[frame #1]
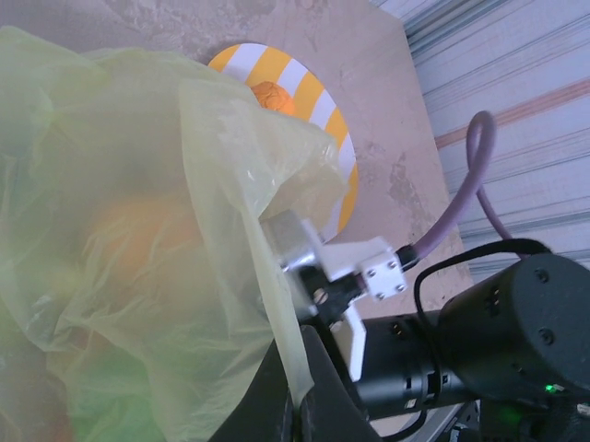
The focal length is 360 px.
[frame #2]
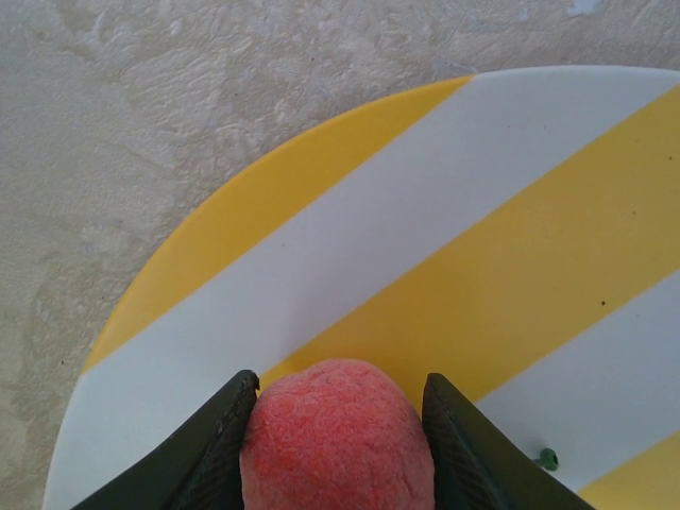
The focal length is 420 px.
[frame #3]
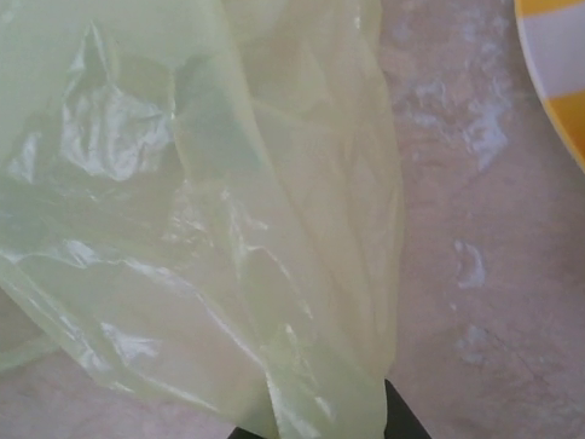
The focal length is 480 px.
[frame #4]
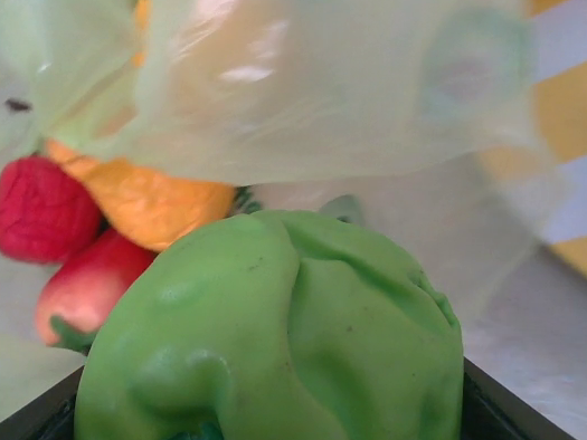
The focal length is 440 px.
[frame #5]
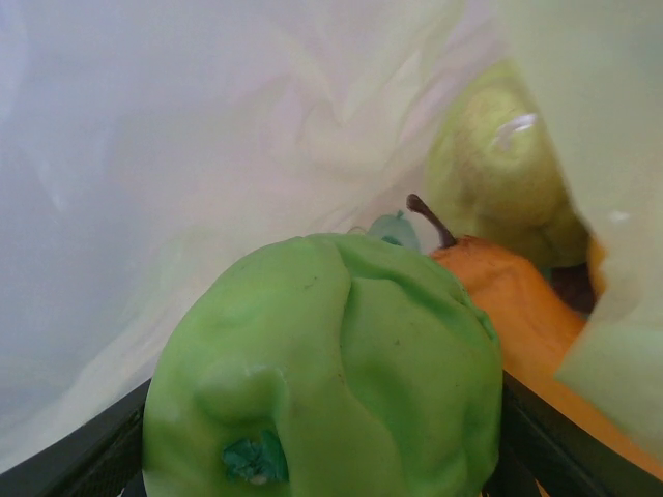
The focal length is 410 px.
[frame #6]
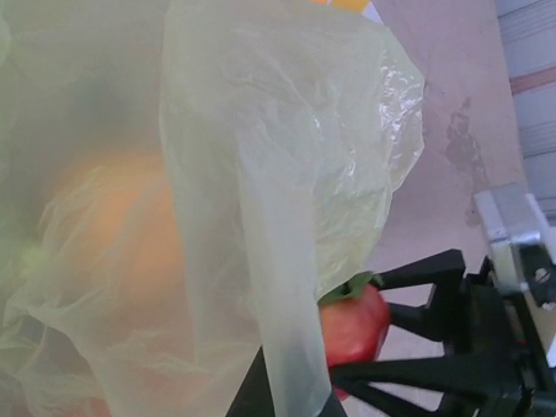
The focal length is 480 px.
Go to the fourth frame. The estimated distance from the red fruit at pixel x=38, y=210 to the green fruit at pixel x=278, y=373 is 8 in.
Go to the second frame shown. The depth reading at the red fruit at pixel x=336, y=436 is 3 in.
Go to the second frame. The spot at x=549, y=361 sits 4 in from the camera.
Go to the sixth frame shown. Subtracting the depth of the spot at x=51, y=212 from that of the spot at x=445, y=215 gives 12 in.
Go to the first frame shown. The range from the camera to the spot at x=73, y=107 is 10 in.
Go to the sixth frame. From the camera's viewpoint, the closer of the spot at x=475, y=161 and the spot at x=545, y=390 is the spot at x=545, y=390.
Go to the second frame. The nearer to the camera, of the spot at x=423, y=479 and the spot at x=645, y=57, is the spot at x=423, y=479.
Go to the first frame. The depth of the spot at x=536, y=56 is 26 in.
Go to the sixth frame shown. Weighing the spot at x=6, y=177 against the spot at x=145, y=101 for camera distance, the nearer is the spot at x=6, y=177.
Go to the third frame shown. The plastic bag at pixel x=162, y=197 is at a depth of 7 in.
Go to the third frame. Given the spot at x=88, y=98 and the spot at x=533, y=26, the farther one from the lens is the spot at x=88, y=98.
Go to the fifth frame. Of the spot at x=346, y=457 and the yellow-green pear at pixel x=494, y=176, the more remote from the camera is the yellow-green pear at pixel x=494, y=176.
